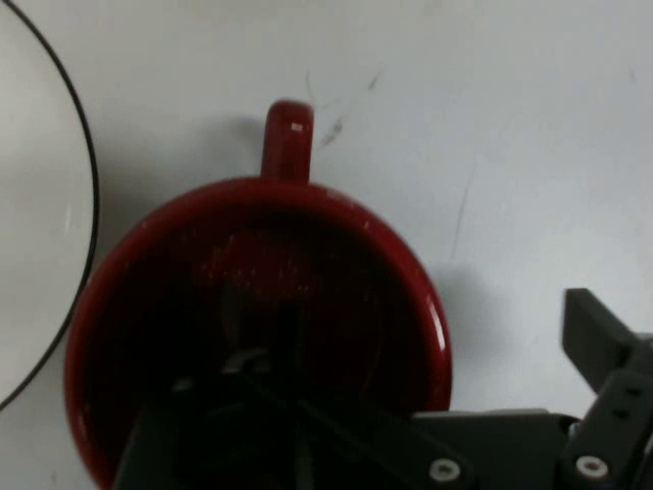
From the camera, how far is point x=288, y=241? Roughly is fine. 217 mm.
Please give distance of point x=585, y=69 from point x=586, y=247. Roughly is fine. About 70 mm apart.
Depth of point x=586, y=247 from the viewer? Roughly is fine. I'd say 244 mm.
